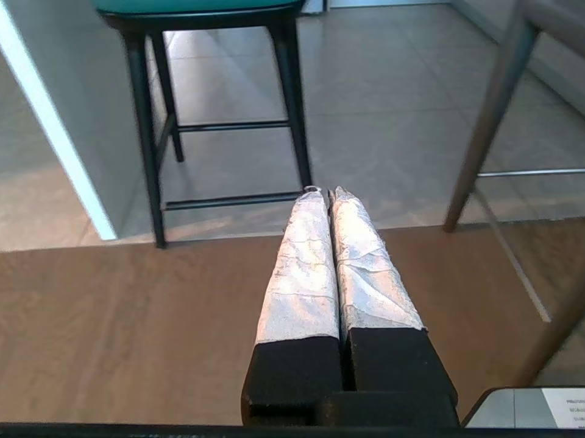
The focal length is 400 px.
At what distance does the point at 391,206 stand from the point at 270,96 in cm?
75.2

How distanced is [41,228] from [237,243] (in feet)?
1.81

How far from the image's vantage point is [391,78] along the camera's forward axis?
65.79 inches

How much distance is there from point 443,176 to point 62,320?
108.2 centimetres

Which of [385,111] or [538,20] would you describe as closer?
[538,20]

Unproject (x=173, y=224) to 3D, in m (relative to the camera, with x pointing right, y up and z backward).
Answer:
(-0.320, -0.015, -1.069)

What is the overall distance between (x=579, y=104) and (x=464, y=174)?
856 mm

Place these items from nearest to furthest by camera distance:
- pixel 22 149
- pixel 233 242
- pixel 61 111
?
1. pixel 61 111
2. pixel 233 242
3. pixel 22 149

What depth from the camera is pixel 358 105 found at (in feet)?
4.96

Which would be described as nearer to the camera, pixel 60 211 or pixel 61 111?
pixel 61 111

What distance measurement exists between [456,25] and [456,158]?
3.921 feet

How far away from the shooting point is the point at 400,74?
1696 millimetres

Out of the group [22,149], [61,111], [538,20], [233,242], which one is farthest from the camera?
[22,149]

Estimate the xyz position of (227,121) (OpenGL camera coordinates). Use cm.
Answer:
(-23.7, 35.9, -145.3)

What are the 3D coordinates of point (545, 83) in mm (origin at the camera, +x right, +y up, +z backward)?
(1011, 544, -1571)

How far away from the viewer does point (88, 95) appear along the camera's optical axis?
907 mm

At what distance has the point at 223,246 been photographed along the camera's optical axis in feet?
3.31

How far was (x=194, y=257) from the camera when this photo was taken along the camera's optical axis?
98.6 centimetres

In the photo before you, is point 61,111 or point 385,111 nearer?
point 61,111

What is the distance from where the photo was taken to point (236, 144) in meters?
1.35

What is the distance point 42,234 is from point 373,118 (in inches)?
44.03

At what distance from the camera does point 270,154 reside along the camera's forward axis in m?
1.29

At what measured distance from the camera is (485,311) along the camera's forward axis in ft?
2.83
